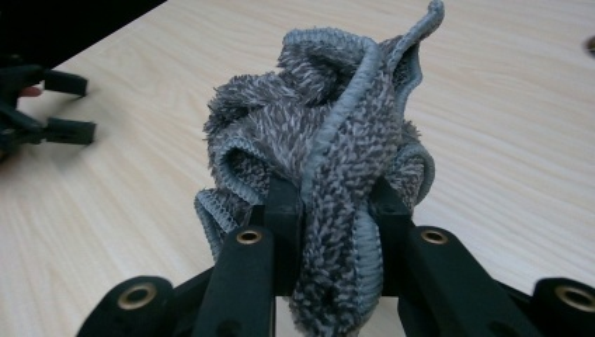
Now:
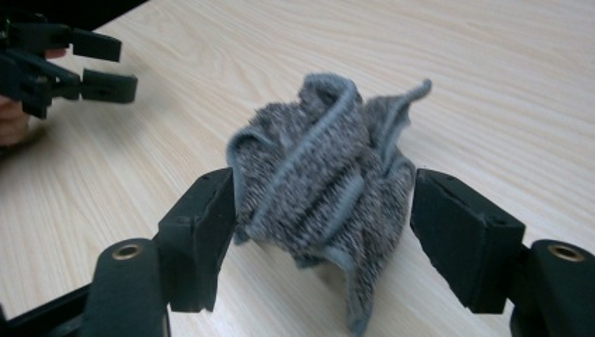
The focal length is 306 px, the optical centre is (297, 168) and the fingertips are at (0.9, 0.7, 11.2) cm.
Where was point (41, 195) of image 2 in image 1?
[6, 229]
